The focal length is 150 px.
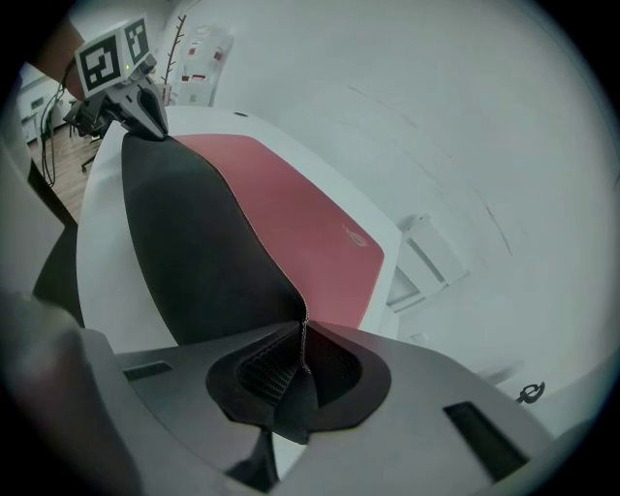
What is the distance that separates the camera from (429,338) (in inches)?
27.76

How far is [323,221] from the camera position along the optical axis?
224 mm

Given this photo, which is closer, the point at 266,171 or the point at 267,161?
the point at 266,171

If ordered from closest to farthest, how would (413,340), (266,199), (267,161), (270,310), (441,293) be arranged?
(270,310), (266,199), (267,161), (441,293), (413,340)

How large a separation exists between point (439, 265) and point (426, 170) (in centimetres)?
39.0

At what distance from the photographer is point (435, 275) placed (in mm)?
524

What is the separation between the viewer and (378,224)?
13.98 inches

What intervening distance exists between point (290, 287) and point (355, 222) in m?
0.195

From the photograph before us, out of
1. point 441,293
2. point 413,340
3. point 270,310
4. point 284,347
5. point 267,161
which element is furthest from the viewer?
point 413,340

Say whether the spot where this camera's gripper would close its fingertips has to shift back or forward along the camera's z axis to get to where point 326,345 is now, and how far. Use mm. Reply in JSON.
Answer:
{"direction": "back", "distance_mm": 29}

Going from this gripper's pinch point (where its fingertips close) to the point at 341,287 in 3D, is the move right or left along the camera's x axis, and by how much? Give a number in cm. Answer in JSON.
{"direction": "right", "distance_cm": 4.4}

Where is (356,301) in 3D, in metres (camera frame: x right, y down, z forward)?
(0.054, 0.063, 0.160)

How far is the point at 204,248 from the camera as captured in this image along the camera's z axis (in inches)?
4.77

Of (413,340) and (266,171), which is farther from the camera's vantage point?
(413,340)

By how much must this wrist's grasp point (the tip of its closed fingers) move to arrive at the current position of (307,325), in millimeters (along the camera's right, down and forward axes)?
(6, 2, -11)

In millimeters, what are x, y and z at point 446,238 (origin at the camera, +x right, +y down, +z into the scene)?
(540, -36, 453)

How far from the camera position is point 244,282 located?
0.395 feet

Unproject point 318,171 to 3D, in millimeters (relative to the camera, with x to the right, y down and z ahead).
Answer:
(24, -211, 378)

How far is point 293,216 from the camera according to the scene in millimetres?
198

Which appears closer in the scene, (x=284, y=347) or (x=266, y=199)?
(x=284, y=347)

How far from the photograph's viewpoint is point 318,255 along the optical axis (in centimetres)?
17.7

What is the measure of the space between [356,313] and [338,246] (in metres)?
0.093

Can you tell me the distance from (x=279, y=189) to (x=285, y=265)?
0.454 ft

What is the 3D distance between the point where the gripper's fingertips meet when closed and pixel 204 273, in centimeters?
9.2

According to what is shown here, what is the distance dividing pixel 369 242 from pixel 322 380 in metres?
0.224

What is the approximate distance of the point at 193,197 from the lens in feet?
0.447

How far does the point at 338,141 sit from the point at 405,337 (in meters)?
1.221
